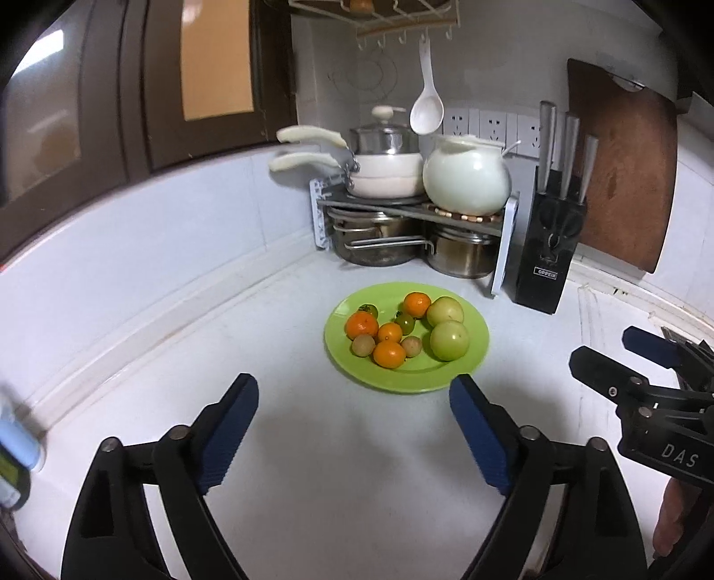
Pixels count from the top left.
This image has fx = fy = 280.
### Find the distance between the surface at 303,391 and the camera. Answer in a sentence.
The surface at 303,391 appears at a camera distance of 30.4 cm.

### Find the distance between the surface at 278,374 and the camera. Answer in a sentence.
The surface at 278,374 appears at a camera distance of 32.7 cm.

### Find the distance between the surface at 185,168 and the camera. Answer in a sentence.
The surface at 185,168 appears at a camera distance of 36.1 cm.

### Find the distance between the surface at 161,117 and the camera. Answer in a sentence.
The surface at 161,117 appears at a camera distance of 30.5 cm.

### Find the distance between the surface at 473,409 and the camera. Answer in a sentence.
The surface at 473,409 appears at a camera distance of 8.8 cm.

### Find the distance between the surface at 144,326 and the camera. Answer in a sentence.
The surface at 144,326 appears at a camera distance of 35.0 cm.

